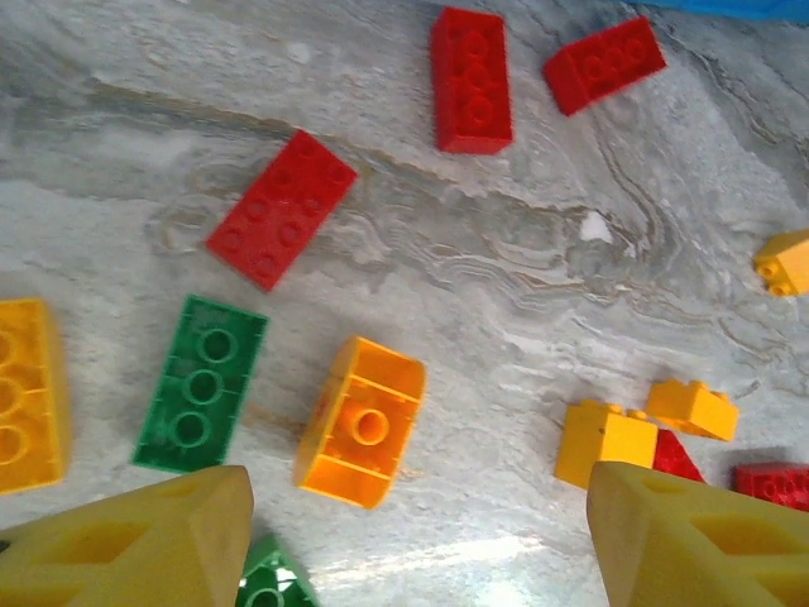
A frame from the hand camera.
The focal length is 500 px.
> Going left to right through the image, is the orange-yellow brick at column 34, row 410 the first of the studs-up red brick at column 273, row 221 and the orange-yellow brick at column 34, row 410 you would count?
Yes
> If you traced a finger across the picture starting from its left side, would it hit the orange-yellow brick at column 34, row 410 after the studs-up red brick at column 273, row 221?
No
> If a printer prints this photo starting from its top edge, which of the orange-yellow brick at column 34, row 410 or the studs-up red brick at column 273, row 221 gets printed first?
The studs-up red brick
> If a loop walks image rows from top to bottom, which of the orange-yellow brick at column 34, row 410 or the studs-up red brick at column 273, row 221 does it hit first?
The studs-up red brick
